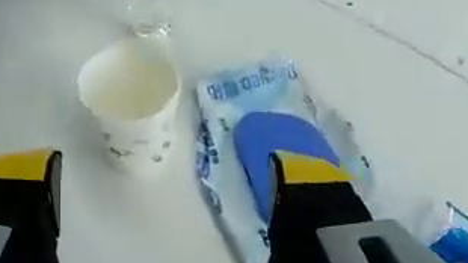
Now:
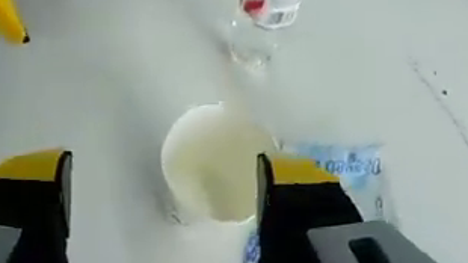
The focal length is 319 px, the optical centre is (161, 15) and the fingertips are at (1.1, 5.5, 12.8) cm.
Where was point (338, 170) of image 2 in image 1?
[255, 84]
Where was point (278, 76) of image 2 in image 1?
[182, 34]
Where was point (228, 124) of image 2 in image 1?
[135, 69]
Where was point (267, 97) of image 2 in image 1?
[175, 51]
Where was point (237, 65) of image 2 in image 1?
[144, 38]
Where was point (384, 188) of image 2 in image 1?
[307, 88]
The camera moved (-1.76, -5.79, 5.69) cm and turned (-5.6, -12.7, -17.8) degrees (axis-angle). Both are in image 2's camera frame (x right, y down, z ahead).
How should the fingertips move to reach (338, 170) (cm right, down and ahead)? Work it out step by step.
In image 1: (255, 84)
Lens distortion: too large to triangulate
Depth ≈ 20.8 cm
Right of the camera ≈ 14.5 cm
Down from the camera ≈ 12.6 cm
From the fingertips = (right, down, depth) - fingertips = (14.5, 12.6, 20.8) - (1.1, 5.5, 12.8) = (13.4, 7.1, 8.0) cm
Between the fingers? no
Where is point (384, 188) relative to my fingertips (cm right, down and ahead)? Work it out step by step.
In image 1: (307, 88)
Lens distortion: too large to triangulate
Depth ≈ 19.0 cm
Right of the camera ≈ 18.8 cm
Down from the camera ≈ 14.6 cm
From the fingertips = (right, down, depth) - fingertips = (18.8, 14.6, 19.0) - (1.1, 5.5, 12.8) = (17.7, 9.1, 6.2) cm
Between the fingers? no
